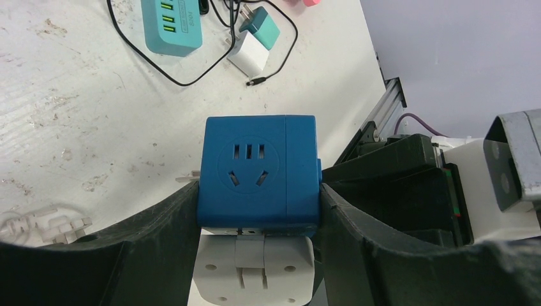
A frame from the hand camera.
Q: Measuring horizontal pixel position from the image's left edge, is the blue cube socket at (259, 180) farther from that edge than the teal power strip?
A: Yes.
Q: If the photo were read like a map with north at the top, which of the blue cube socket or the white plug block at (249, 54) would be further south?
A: The blue cube socket.
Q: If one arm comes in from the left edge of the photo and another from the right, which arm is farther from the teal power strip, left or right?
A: Right.
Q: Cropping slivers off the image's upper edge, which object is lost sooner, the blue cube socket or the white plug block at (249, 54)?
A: The white plug block.
